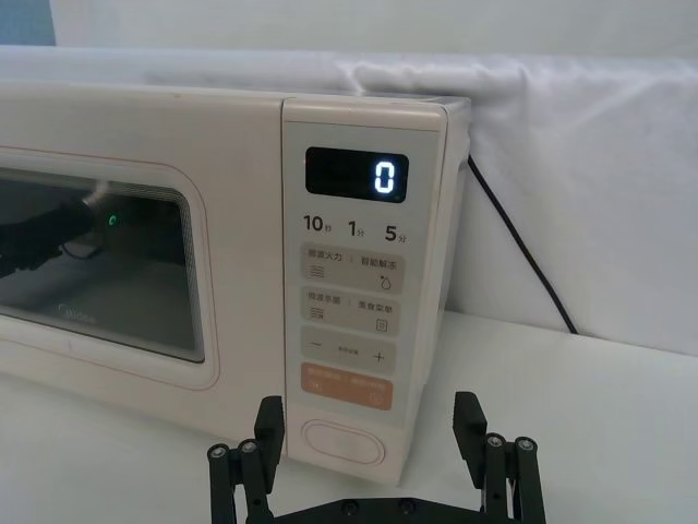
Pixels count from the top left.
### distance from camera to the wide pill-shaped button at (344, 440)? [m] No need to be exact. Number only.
0.28

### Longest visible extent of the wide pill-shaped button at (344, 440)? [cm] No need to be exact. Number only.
6

